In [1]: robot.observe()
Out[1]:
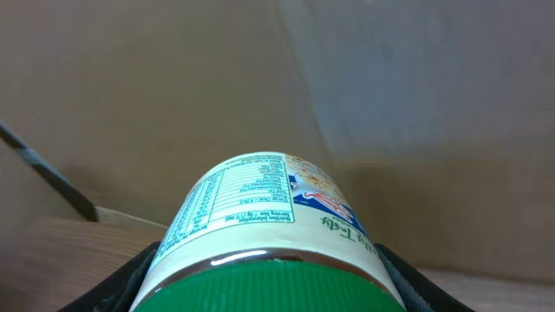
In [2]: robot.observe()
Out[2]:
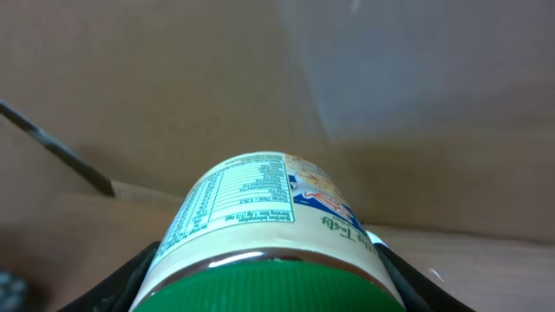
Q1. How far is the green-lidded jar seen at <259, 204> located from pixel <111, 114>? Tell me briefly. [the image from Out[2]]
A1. Around 31.2cm.

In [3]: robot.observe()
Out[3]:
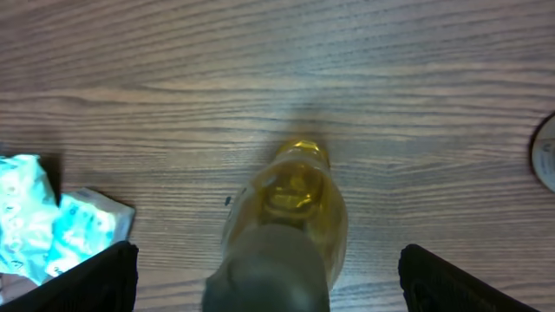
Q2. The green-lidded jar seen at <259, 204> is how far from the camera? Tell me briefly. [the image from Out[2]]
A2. Maybe 7.6cm.

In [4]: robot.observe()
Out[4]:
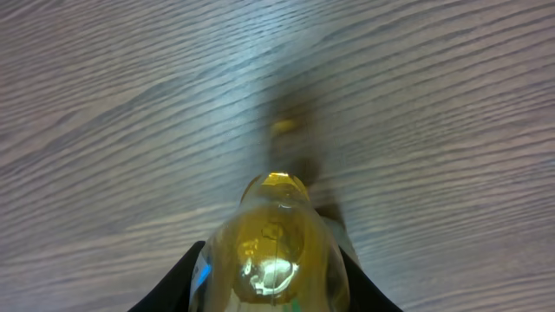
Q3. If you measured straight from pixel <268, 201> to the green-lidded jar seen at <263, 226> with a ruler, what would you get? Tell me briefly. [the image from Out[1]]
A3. About 1.0cm, straight-line.

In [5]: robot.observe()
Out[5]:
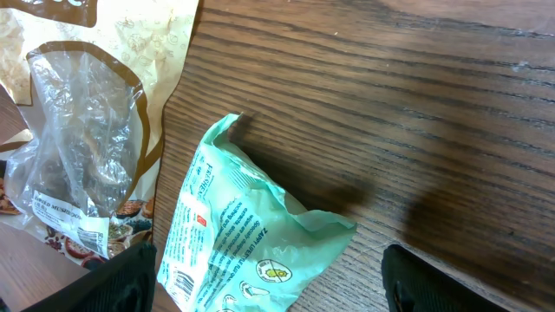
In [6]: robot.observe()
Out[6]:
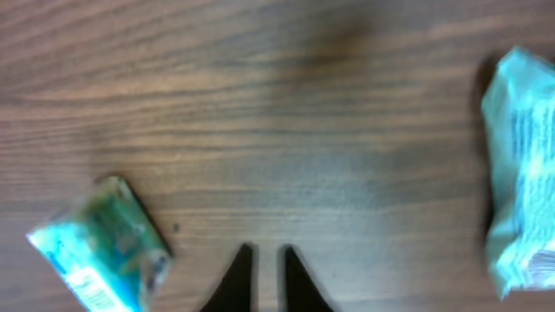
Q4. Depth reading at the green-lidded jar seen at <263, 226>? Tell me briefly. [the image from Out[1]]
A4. Estimated at 6.8cm.

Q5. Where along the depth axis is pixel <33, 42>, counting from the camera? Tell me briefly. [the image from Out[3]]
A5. Roughly 23.8cm from the viewpoint.

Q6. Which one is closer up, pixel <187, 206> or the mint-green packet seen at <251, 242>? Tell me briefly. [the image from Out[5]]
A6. The mint-green packet seen at <251, 242> is closer to the camera.

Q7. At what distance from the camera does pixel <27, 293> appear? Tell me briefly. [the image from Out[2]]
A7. Estimated at 43.6cm.

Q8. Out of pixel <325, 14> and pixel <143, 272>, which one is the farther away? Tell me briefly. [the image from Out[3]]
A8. Looks like pixel <143, 272>.

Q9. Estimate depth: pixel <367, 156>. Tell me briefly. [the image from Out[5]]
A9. The camera is 10.8cm from pixel <367, 156>.

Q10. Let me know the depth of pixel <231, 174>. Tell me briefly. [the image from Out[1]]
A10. Roughly 9.4cm from the viewpoint.

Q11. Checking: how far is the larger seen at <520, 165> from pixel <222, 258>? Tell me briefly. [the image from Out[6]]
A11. That's roughly 17.3cm.

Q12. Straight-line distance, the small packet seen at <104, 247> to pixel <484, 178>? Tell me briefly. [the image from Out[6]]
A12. They're about 20.0cm apart.

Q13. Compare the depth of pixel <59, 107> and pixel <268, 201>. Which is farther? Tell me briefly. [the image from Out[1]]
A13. My answer is pixel <59, 107>.

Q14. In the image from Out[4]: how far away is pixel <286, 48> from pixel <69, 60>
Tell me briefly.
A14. They're about 18.2cm apart.

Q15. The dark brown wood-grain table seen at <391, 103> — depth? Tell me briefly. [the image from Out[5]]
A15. Estimated at 10.1cm.

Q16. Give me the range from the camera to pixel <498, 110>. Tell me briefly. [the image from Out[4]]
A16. Roughly 23.7cm.

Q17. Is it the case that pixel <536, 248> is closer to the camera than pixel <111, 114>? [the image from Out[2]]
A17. Yes

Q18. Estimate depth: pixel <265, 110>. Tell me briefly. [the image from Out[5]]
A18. Roughly 12.9cm from the viewpoint.

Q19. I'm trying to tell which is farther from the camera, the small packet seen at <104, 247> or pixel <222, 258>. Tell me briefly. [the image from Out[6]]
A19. Pixel <222, 258>, I'd say.

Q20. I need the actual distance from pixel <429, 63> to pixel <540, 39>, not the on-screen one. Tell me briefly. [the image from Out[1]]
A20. Estimated: 3.9cm.

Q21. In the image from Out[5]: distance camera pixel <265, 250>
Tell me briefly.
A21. Around 9.1cm.

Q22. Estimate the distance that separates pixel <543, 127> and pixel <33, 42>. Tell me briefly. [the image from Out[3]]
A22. Close to 40.2cm.

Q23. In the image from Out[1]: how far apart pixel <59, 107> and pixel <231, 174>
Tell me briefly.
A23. approx 32.1cm

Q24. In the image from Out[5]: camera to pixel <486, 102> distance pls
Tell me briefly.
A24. I'd say 8.7cm.

